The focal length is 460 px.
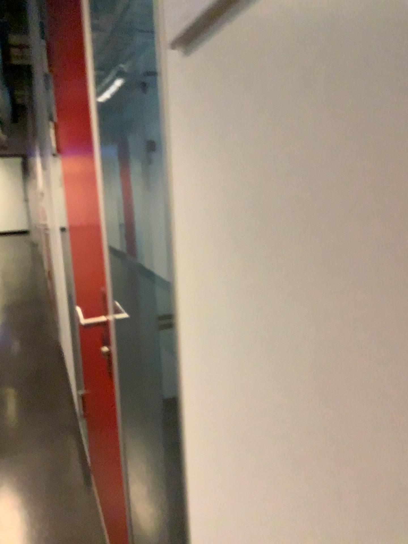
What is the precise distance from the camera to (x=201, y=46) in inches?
15.3

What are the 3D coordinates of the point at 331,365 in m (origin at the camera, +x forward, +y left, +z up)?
(0.26, -0.07, -0.06)

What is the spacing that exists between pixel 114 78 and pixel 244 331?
28.3 inches

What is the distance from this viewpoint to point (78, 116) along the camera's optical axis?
1057mm

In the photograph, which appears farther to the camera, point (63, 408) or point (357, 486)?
point (63, 408)

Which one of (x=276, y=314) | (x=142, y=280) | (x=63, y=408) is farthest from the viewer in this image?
(x=63, y=408)

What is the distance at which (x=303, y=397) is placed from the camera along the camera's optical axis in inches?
11.5

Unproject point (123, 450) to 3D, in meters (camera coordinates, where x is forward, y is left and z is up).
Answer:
(1.08, 0.19, -0.44)

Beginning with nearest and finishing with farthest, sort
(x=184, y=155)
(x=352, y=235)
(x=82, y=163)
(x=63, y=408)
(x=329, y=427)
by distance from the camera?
(x=352, y=235)
(x=329, y=427)
(x=184, y=155)
(x=82, y=163)
(x=63, y=408)

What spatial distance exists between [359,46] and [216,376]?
1.01 ft

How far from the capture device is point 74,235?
1.29m

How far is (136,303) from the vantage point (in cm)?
97

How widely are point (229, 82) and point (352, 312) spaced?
0.70 feet

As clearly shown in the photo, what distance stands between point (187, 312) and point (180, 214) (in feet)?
0.34

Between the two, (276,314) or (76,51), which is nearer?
(276,314)

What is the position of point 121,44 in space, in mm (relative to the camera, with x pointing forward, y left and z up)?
(885, 158, 428)

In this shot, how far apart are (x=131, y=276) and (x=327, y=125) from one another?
0.75 m

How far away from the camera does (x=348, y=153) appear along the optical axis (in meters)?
0.23

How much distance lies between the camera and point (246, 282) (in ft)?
1.18

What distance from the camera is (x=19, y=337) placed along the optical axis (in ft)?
13.4

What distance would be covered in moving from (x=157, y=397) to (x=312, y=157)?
2.71 feet

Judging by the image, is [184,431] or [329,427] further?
[184,431]

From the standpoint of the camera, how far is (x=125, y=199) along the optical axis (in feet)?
3.11
